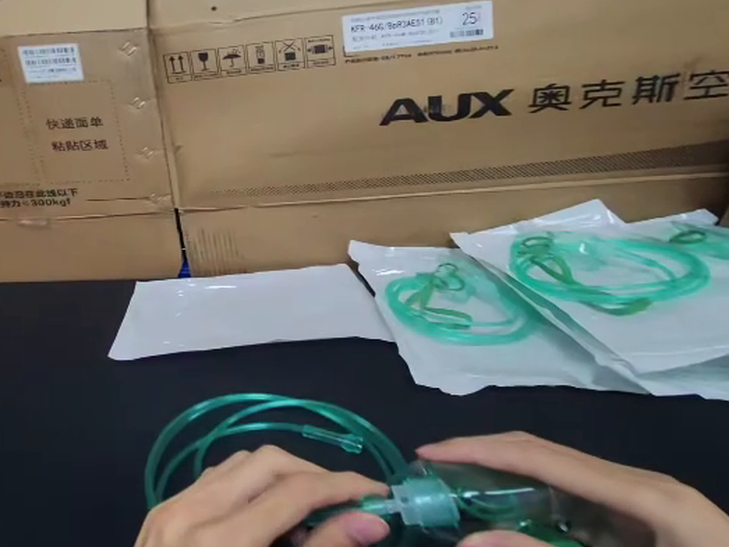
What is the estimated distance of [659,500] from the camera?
0.225 m

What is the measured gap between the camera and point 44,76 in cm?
35.2

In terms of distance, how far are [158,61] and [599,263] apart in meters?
0.508

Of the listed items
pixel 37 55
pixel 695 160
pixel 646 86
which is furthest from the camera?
pixel 695 160

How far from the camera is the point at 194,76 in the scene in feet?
1.291

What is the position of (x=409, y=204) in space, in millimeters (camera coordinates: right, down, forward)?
(51, -107, 538)

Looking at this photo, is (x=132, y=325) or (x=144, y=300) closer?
(x=132, y=325)

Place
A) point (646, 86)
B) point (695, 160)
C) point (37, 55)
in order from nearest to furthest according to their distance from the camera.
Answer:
1. point (37, 55)
2. point (646, 86)
3. point (695, 160)

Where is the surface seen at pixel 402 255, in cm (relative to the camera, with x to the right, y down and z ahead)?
(4.1, -3.0, 54.9)

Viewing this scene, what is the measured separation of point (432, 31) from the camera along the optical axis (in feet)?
1.360

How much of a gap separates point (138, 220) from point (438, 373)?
1.204ft

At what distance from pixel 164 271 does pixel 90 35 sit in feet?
1.207

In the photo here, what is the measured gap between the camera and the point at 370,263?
51.2cm

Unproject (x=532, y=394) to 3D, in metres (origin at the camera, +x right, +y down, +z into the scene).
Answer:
(0.107, 0.104, 0.384)

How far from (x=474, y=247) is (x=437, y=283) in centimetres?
7.7

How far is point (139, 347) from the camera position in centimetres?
35.5

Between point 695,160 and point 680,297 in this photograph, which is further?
point 695,160

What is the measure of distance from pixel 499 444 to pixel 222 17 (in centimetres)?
49.3

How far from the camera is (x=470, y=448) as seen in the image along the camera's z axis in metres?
0.248

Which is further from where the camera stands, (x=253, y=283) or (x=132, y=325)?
(x=253, y=283)

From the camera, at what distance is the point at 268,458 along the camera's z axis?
0.751 ft

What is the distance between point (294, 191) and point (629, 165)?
14.45 inches

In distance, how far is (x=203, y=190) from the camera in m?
0.469
